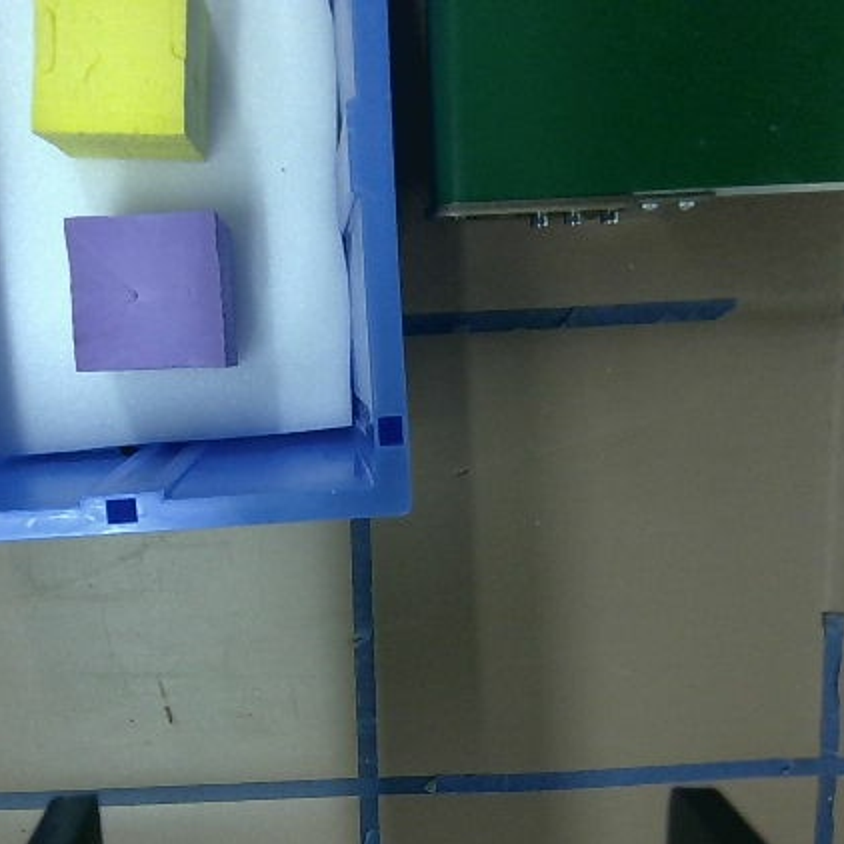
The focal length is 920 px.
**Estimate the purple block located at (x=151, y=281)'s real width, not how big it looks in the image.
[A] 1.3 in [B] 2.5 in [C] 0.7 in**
[B]

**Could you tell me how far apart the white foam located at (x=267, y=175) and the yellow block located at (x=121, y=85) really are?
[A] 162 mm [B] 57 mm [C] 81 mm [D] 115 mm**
[C]

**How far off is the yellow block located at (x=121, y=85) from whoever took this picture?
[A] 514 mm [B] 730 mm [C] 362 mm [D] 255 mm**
[C]

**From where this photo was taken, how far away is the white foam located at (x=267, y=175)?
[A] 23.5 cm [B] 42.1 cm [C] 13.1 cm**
[B]

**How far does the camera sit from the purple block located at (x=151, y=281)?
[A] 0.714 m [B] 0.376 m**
[B]

